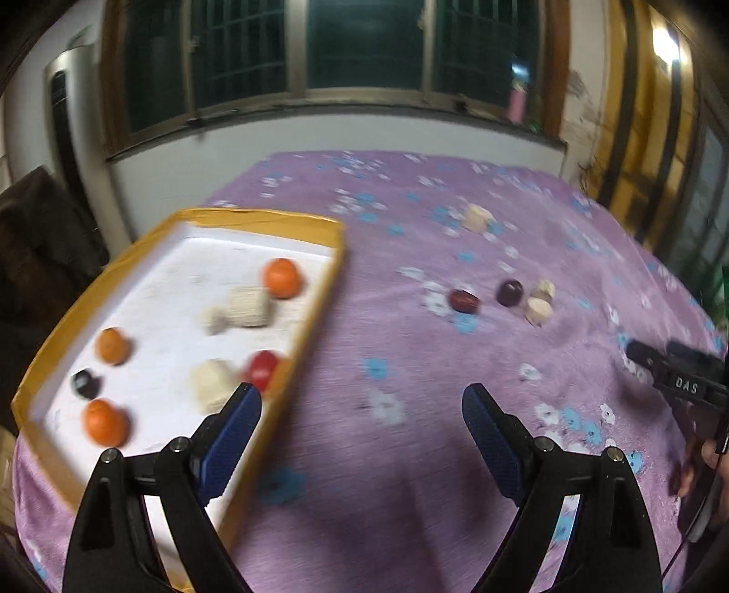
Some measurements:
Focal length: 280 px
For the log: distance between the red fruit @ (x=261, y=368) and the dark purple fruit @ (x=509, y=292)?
20.9 centimeters

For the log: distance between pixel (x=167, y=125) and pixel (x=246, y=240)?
154.6 centimeters

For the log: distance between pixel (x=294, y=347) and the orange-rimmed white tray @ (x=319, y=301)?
4.1 centimeters

